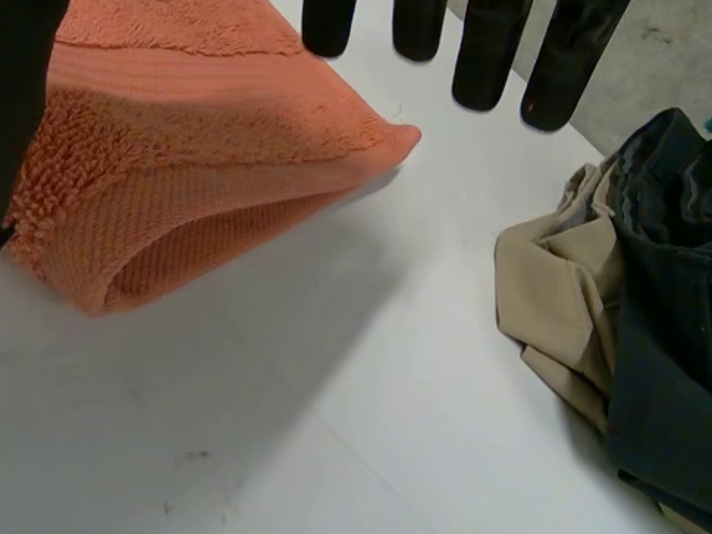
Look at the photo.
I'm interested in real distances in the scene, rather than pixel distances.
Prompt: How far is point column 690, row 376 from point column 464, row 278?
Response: 8.7 centimetres

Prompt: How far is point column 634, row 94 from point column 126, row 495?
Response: 60.7 centimetres

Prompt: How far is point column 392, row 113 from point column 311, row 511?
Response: 22.8 centimetres

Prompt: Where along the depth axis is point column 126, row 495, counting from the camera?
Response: 11.1 centimetres

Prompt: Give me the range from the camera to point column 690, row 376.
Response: 20.9 centimetres

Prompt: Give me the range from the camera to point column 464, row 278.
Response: 25.1 centimetres

